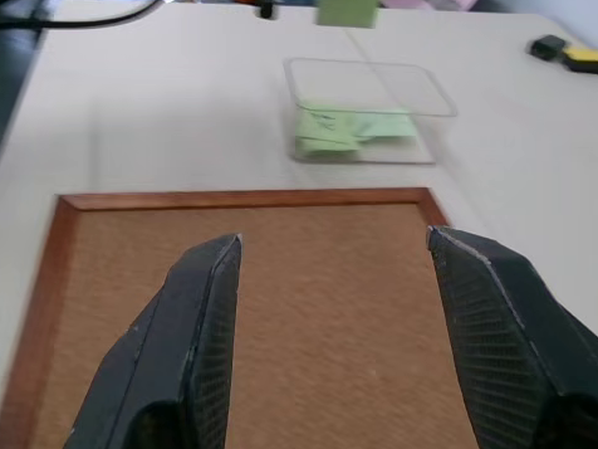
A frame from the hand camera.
Query: Compute the depth of the surface at column 304, row 257 in camera coordinates. Answer in cm.
Result: 34.5
Query: i need the depth for the surface at column 44, row 184
Answer in cm.
Result: 37.7
Query: The surface at column 322, row 269: more than 20 cm from the lens or not?
Result: yes
Query: The surface at column 401, row 248 is it farther from camera than the surface at column 362, row 330?
Result: yes
Query: Estimate the camera's range to the surface at column 14, row 164. Answer in cm.
Result: 39.0
Query: Camera-to-surface at column 63, row 175 range? Answer in cm.
Result: 38.7
Query: From the surface at column 401, row 248, how far is the surface at column 362, row 330? Answer in cm.
Result: 8.4
